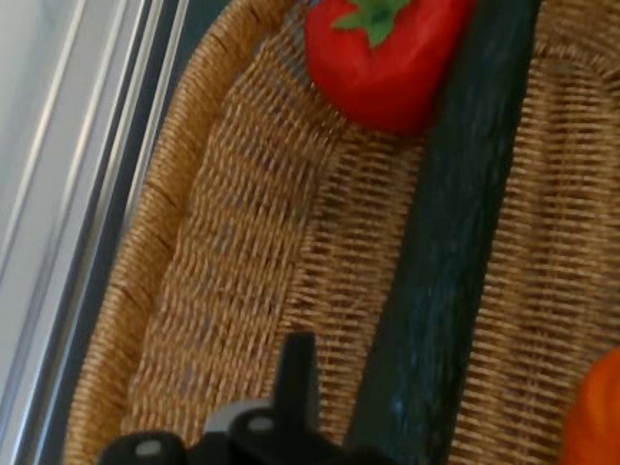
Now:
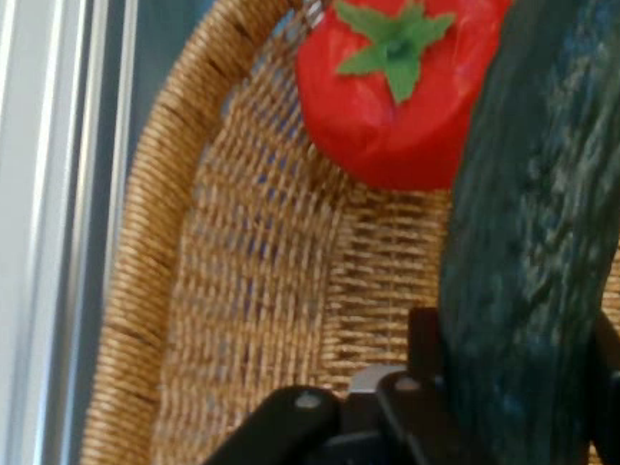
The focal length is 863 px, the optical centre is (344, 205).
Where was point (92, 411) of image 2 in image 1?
[126, 240]
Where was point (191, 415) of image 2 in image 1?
[194, 268]
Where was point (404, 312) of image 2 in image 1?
[369, 223]
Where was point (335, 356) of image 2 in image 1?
[311, 250]
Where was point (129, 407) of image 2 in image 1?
[152, 245]
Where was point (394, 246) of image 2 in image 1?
[369, 174]
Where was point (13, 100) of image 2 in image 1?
[90, 40]
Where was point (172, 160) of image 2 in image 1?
[212, 76]
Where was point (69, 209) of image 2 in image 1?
[121, 128]
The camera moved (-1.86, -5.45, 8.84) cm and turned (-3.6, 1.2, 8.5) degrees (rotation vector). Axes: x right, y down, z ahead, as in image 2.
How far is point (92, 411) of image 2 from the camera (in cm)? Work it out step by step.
In image 1: (126, 240)
Lens distortion: small
Corrected for the turn = (126, 240) rotated by (3.6, -1.2, -8.5) degrees = (111, 219)
Disparity in y = 219 - 411 = -192 px
Pixels from centre = 219 - 205 = 14 px
Depth = (focal length × move down - pixels from centre × move ahead) / disparity = (863 × (-5.45) - 14 × 8.84) / (-192) = (-4703.35 - 123.76) / (-192) = -4827.11 / (-192) = 25.1 cm
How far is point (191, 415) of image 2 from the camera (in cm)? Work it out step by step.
In image 1: (194, 268)
Lens distortion: small
Corrected for the turn = (194, 268) rotated by (3.6, -1.2, -8.5) degrees = (183, 237)
Disparity in y = 237 - 415 = -178 px
Pixels from centre = 237 - 205 = 32 px
Depth = (focal length × move down - pixels from centre × move ahead) / disparity = (863 × (-5.45) - 32 × 8.84) / (-178) = (-4703.35 - 282.88) / (-178) = -4986.23 / (-178) = 28.0 cm
